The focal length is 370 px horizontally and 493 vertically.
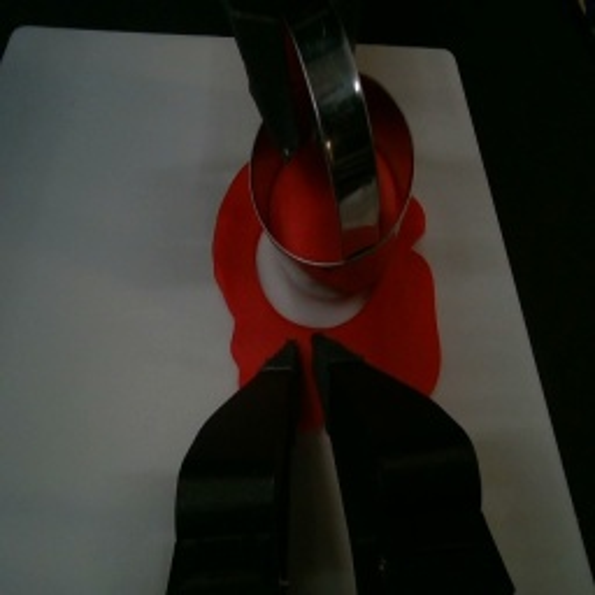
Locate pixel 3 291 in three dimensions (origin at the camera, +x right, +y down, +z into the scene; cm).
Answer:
(-12.7, -0.2, 15.6)

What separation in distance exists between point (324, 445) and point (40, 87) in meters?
0.209

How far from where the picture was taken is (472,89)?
0.712 feet

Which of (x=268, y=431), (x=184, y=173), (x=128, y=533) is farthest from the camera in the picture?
(x=184, y=173)

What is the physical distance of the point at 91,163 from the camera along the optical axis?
0.182 metres

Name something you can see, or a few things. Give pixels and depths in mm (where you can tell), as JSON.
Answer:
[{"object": "cutter", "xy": [345, 147]}, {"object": "white cutting board", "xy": [105, 259], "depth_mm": 163}, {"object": "red dough", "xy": [414, 324], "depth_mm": 151}]

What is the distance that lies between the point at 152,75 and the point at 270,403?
0.174 meters

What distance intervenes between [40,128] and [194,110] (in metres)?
0.080

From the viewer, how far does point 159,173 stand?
180 mm

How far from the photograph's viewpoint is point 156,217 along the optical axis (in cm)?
17.2

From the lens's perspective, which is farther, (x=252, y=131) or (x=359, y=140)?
(x=252, y=131)

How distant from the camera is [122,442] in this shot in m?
0.136

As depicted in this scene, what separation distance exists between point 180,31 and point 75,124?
0.075m

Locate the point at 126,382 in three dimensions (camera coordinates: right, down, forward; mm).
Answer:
(-68, 25, 144)

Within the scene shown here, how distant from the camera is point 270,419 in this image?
8.8cm

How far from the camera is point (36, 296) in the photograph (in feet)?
0.510

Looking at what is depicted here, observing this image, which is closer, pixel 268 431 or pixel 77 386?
pixel 268 431

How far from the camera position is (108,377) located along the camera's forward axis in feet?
0.474
